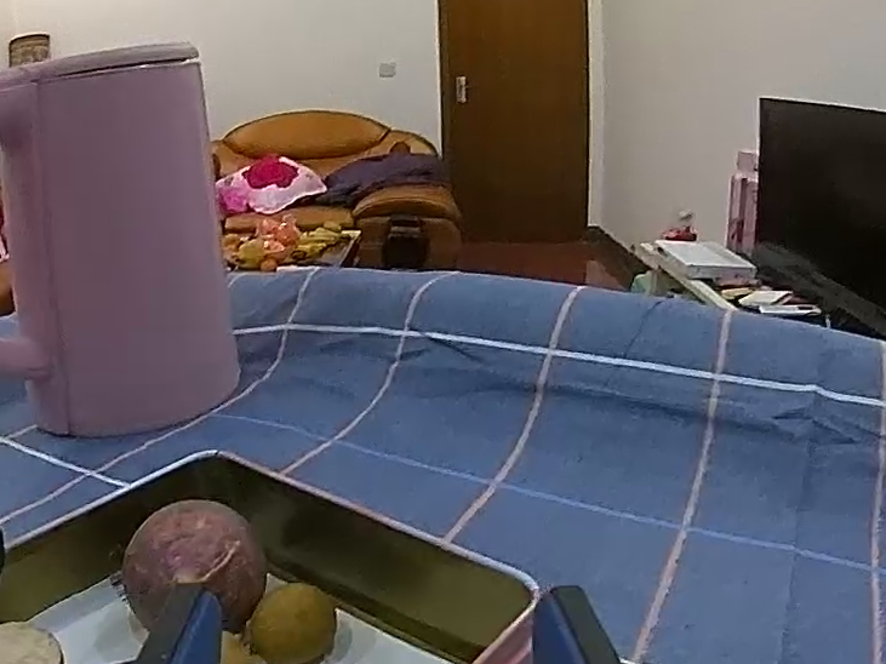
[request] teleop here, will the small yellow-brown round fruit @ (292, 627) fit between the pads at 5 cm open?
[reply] Yes
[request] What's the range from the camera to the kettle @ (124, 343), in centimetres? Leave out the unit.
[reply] 39.5
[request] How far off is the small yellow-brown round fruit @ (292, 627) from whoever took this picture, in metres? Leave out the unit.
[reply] 0.227
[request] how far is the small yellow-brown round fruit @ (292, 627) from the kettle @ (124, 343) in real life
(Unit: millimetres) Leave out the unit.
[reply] 227
